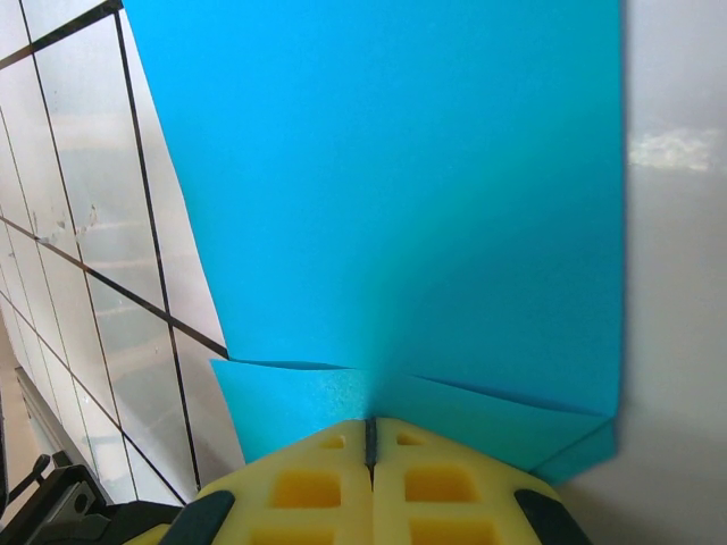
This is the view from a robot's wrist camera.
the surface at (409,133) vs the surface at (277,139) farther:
surface at (277,139)
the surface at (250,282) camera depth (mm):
112
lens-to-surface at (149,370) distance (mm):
194
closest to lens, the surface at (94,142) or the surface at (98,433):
surface at (94,142)
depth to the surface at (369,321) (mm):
87
